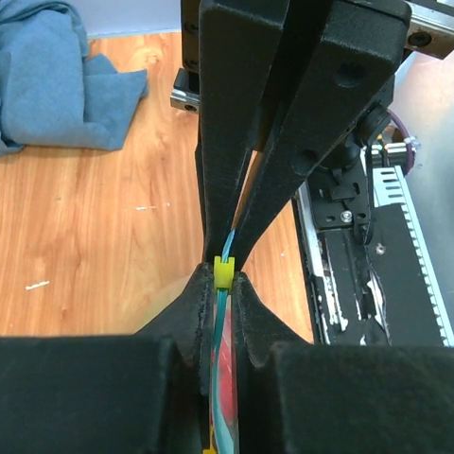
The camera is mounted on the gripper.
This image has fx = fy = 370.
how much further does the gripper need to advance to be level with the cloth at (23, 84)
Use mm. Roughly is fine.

Roughly 320mm

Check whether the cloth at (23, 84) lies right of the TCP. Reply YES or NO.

NO

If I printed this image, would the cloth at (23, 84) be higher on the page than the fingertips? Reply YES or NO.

YES

